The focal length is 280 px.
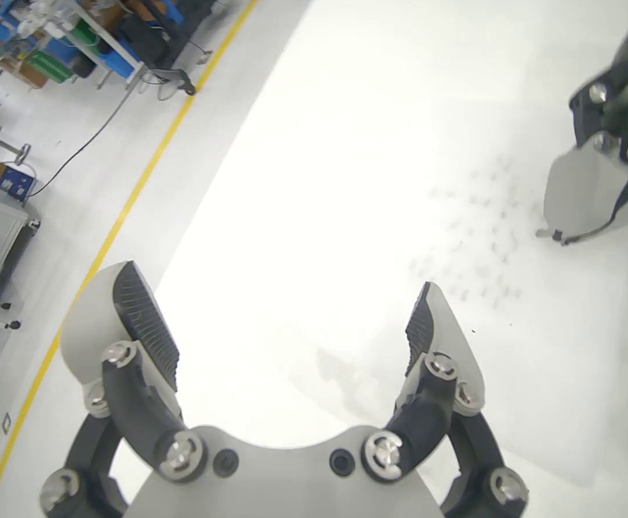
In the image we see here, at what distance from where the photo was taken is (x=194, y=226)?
390 millimetres

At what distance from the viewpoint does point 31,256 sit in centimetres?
205.3

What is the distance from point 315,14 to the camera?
45.5 centimetres

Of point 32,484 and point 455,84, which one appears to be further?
point 32,484

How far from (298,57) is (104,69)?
374.3cm

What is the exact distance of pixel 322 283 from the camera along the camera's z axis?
296 mm

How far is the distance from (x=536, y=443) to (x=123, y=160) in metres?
2.48

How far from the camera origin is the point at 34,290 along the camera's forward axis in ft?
6.10

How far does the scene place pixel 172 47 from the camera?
183.7 centimetres

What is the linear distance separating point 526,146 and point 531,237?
92mm

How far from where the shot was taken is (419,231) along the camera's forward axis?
0.28 metres

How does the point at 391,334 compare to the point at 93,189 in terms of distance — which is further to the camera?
the point at 93,189

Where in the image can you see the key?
[559,237]

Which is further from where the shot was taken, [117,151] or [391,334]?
[117,151]

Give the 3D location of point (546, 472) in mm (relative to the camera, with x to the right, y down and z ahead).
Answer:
(172, 156, 192)

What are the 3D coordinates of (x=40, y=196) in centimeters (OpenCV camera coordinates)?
(-263.2, -61.4, 237.0)

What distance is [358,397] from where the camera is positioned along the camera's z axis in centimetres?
24.9

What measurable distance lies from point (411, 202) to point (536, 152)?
120 mm
